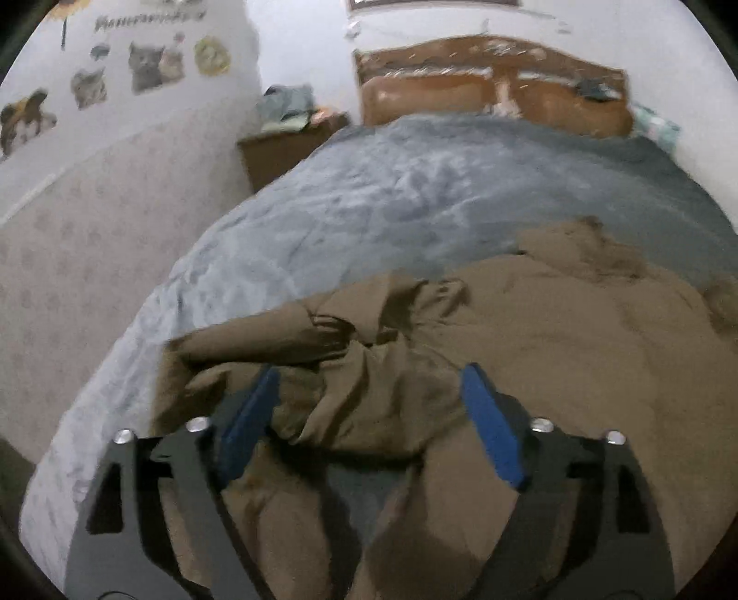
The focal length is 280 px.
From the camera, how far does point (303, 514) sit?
15.7 cm

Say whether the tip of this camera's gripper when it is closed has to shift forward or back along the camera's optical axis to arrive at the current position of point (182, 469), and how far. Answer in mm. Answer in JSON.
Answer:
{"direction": "back", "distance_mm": 82}

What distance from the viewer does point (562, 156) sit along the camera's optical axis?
78.3 cm

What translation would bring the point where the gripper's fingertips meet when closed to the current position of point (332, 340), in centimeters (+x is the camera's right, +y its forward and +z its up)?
(-2.3, 5.6, 0.6)

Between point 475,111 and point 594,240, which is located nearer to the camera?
point 594,240

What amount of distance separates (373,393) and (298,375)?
0.171 feet

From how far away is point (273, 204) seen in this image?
1.989 ft

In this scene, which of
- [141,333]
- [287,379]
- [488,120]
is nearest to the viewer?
[287,379]

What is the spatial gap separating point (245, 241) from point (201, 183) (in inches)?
48.93

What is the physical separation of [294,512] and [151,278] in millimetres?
1374

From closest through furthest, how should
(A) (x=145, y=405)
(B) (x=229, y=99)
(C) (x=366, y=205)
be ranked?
(A) (x=145, y=405) < (C) (x=366, y=205) < (B) (x=229, y=99)

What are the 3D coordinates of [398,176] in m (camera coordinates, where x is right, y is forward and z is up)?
(0.076, 0.661, 0.298)

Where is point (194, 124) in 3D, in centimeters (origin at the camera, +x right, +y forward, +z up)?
(-97.3, 117.6, 97.0)

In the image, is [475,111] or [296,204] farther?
[475,111]

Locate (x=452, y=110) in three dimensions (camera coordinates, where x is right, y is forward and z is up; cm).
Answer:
(48.8, 134.8, 108.2)

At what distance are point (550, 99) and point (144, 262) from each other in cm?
234.1

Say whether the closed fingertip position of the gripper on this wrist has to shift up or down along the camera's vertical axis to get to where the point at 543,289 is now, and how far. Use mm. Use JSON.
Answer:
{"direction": "up", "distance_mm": 42}

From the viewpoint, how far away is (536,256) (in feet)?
0.979

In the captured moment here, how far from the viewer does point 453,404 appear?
0.503 feet

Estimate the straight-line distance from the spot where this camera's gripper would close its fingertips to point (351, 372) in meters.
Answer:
0.040

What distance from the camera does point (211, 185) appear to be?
1414 mm

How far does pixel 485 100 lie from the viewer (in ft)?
4.146

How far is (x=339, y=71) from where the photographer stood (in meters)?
1.513

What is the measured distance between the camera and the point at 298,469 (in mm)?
185

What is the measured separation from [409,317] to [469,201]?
39.7 cm

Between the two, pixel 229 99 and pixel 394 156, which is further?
pixel 229 99
